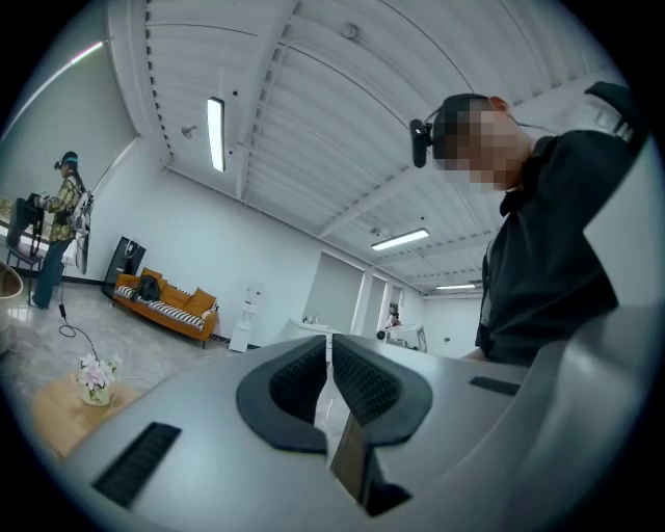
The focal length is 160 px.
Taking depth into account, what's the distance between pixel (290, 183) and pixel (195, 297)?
270.9 centimeters
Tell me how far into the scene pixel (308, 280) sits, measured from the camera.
371.5 centimeters
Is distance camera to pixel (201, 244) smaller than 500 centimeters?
Yep
